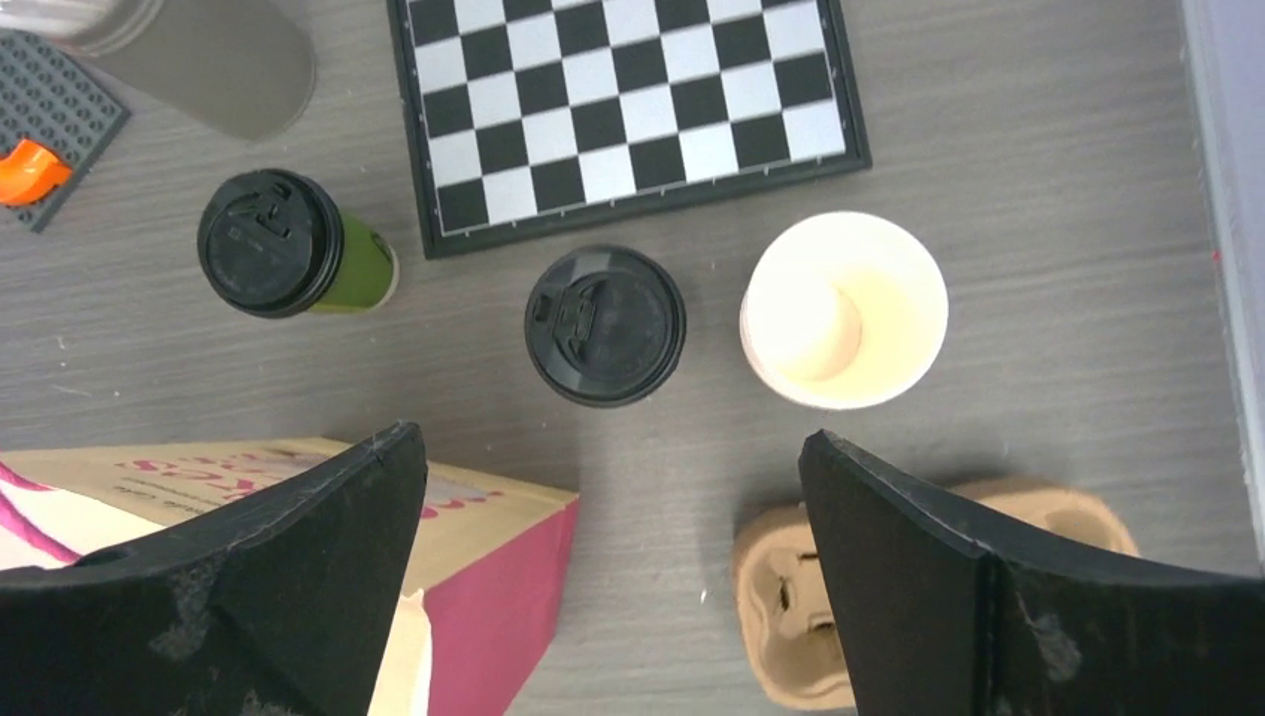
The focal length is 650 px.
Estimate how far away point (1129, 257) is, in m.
0.42
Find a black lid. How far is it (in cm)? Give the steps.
Position in the image: (603, 306)
Edge pixels: (525, 326), (685, 326)
Apparent size = 685 - 525 = 160 px
Physical size ≈ 8.6 cm
Distance from the camera = focal length · physical size / apparent size = 650 · 8.6 / 160 = 34.9 cm
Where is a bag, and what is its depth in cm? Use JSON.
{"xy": [90, 498], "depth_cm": 21.7}
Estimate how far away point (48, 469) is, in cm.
23.7
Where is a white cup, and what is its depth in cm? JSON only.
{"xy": [845, 305], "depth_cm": 36.6}
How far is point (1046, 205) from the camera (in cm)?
43.1
